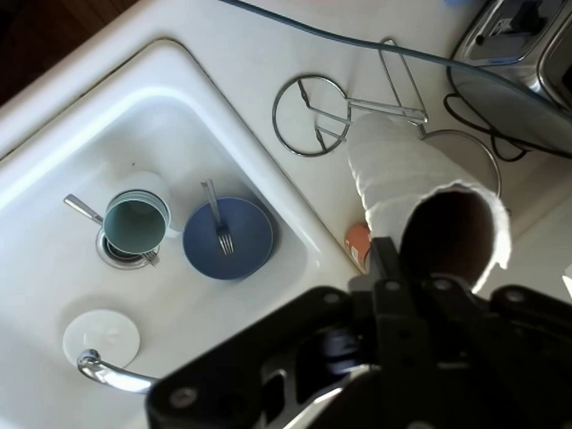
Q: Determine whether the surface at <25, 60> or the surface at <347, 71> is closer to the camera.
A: surface at <347, 71>
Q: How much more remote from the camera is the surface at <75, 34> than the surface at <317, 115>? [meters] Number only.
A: 0.70
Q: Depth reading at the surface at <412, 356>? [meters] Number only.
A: 0.09
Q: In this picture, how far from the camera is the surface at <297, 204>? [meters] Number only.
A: 0.72
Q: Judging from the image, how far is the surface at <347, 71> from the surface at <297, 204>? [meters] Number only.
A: 0.23
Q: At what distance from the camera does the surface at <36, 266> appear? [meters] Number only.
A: 0.84
